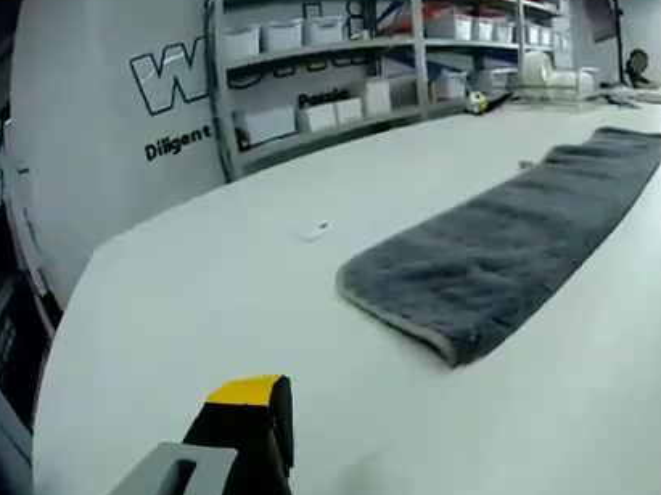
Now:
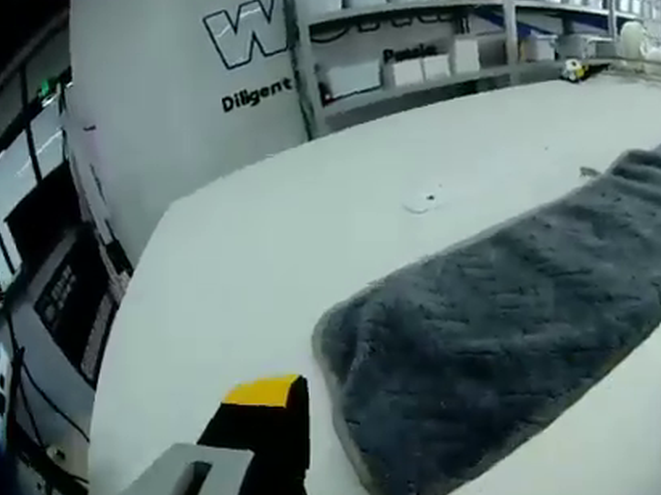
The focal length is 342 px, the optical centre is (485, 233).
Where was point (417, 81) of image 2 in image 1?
[331, 125]
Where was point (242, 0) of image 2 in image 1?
[166, 43]
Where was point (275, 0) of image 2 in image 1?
[198, 44]
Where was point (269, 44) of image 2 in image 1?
[190, 89]
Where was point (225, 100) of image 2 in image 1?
[149, 148]
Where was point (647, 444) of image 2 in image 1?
[529, 426]
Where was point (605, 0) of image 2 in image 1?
[515, 34]
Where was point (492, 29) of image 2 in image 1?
[404, 71]
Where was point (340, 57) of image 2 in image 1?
[256, 103]
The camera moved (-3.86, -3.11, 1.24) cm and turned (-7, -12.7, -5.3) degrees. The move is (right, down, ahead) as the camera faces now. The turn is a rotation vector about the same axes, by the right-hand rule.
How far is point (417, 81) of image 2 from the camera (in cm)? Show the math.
In image 1: (331, 125)
Lens distortion: too large to triangulate
Estimated depth ≈ 221.0 cm
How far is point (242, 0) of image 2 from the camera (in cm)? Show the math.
In image 1: (166, 43)
Lens distortion: too large to triangulate
Estimated depth ≈ 145.5 cm
